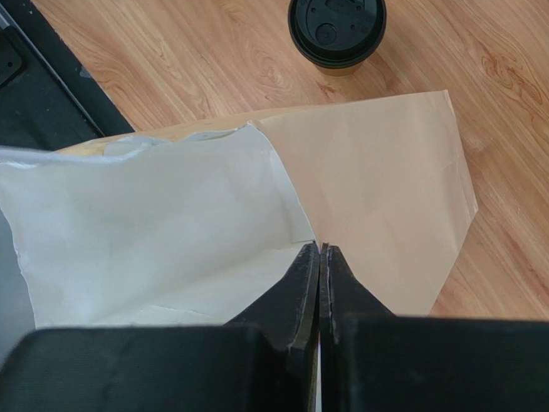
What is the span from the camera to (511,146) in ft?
1.382

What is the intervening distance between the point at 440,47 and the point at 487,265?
0.819ft

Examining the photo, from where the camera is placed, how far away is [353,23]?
0.346m

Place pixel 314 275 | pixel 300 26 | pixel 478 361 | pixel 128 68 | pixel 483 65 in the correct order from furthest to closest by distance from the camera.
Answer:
pixel 128 68
pixel 483 65
pixel 300 26
pixel 314 275
pixel 478 361

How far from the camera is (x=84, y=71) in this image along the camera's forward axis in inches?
20.04

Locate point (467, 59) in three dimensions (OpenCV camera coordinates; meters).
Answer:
(0.214, -0.162, 0.425)

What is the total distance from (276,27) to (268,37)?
0.044ft

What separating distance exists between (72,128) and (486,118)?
0.480m

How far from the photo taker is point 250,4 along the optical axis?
465 mm

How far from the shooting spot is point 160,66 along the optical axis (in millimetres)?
487

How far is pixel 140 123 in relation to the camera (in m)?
0.495

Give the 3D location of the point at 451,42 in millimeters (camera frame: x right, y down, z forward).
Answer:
(196, -182, 428)

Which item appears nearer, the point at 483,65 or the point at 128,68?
the point at 483,65

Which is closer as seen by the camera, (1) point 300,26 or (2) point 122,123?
(1) point 300,26

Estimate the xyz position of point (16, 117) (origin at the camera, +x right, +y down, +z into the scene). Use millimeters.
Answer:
(-306, -106, 516)

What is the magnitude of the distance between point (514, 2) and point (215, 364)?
0.522m

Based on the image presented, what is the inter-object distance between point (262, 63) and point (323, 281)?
1.329ft

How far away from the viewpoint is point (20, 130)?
51.6 centimetres

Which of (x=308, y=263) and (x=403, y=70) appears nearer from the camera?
(x=308, y=263)

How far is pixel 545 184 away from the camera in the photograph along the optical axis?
1.366ft

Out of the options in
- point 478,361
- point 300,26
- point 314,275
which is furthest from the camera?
point 300,26

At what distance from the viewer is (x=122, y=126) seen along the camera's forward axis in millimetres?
504

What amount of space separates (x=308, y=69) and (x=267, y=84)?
0.049 m
